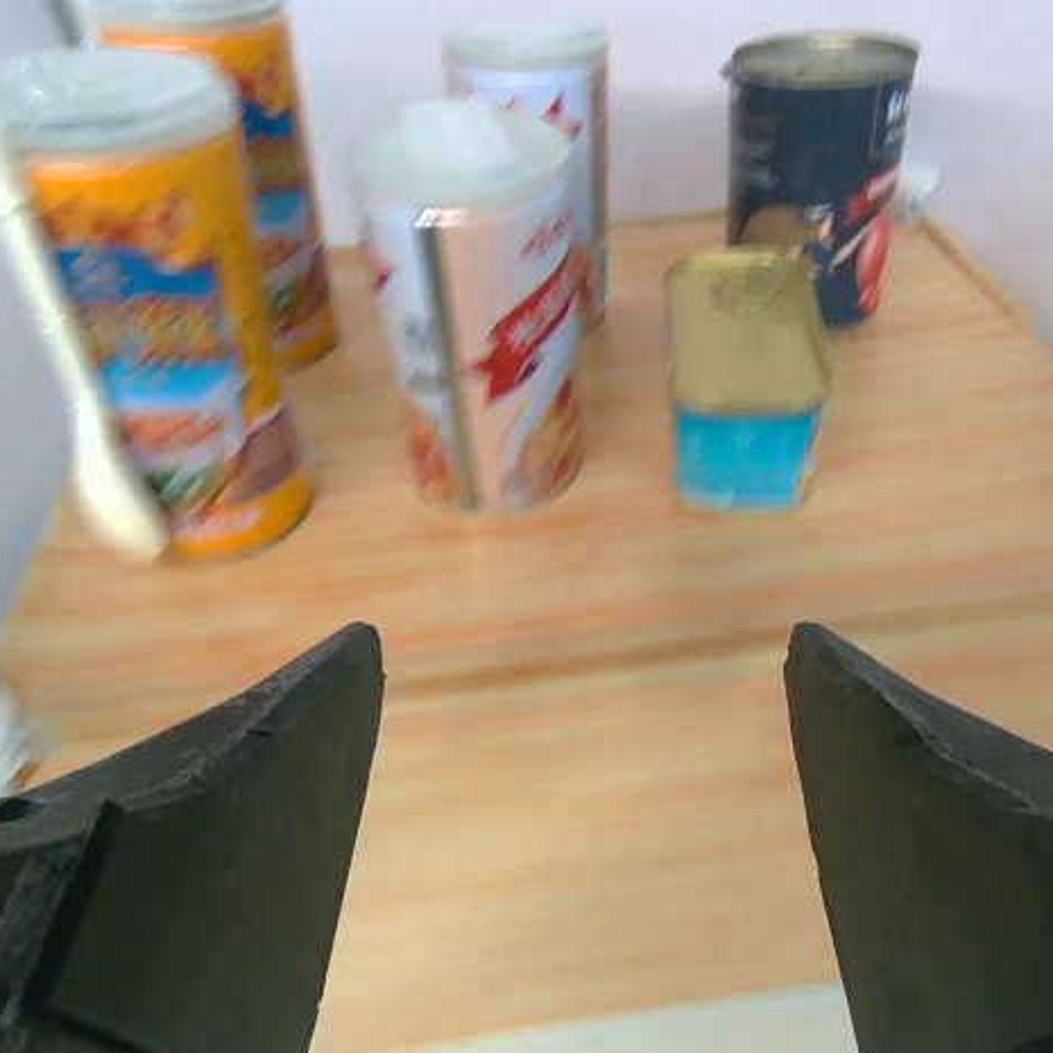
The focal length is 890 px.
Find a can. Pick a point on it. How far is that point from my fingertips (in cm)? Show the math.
Where the fingertips would meet: at (582, 643), depth: about 14.9 cm
Can: at (820, 100), depth: about 33.7 cm
Ahead = object depth - fingertip depth = 33.7 - 14.9 = 18.8 cm
Right of the fingertips: about 8.9 cm
Down from the fingertips: about -18.7 cm
Total distance = sqrt(ahead^2 + right^2 + down^2) = sqrt(18.8^2 + 8.9^2 + (-18.7)^2) = 28.0 cm
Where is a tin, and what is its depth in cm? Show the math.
Position in the image: (750, 374)
Opposite edges: (672, 382), (830, 376)
Size in the image = sqrt((830 - 672)^2 + (382 - 376)^2) = 158 px
Actual size: about 5.2 cm
Depth = focal length * actual size / size in the image = 890 * 5.2 / 158 = 29.3 cm
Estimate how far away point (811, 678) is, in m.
0.132
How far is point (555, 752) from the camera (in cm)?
28.8
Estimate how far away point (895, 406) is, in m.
0.353
